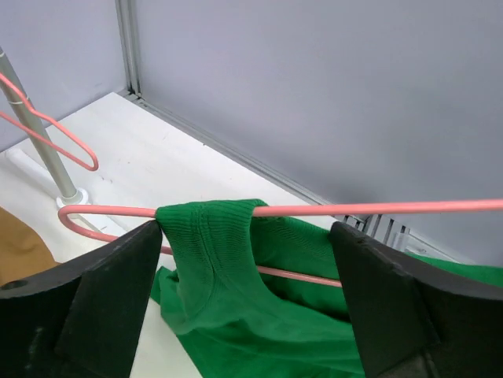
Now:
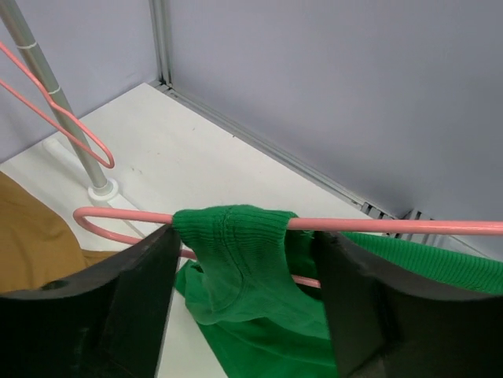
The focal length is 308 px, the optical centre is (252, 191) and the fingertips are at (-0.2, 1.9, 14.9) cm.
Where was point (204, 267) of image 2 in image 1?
[179, 267]
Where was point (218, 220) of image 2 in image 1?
[196, 209]
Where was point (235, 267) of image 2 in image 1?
[207, 260]
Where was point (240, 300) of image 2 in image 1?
[212, 300]
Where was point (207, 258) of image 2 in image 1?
[183, 252]
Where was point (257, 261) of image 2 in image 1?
[227, 252]
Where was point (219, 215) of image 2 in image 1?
[197, 206]
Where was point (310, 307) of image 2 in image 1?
[277, 306]
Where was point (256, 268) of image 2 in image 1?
[226, 261]
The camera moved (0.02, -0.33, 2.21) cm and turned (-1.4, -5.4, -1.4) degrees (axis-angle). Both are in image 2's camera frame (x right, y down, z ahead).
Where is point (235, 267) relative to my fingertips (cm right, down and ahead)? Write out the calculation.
Same point in image 1: (207, 260)
Lens distortion: small
Without the rotation = (207, 260) rotated by (1.4, 5.4, 1.4) degrees = (235, 251)
Parallax in y = 251 - 267 = -16 px
Pixels from centre = 251 - 191 = 60 px
Depth = (focal length * move down - pixels from centre * move ahead) / parallax = (308 * (-0.33) - 60 * 2.21) / (-16) = (-101.64 - 132.6) / (-16) = -234.24 / (-16) = 14.6 cm
Right of the camera = (x - centre x) * depth / focal length = (235 - 252) * 14.6 / 308 = -0.8 cm
Down from the camera = (y - centre y) * depth / focal length = (267 - 191) * 14.6 / 308 = 3.6 cm
Offset = (right, down, depth) - fingertips = (-0.8, 3.6, 14.6) - (-0.2, 1.9, 14.9) = (-0.6, 1.7, -0.3) cm
Between the fingers? yes
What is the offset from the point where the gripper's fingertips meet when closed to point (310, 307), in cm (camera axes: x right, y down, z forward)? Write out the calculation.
Same point in image 1: (277, 306)
Lens distortion: small
Without the rotation = (277, 306) rotated by (1.4, 5.4, 1.4) degrees = (303, 300)
Parallax in x = 303 - 310 = -7 px, too small to triangulate
Estimated depth: about 17.8 cm
Right of the camera = (x - centre x) * depth / focal length = (310 - 252) * 17.8 / 308 = 3.4 cm
Down from the camera = (y - centre y) * depth / focal length = (307 - 191) * 17.8 / 308 = 6.7 cm
Offset = (right, down, depth) - fingertips = (3.4, 6.7, 17.8) - (-0.2, 1.9, 14.9) = (3.6, 4.8, 2.9) cm
Between the fingers? no
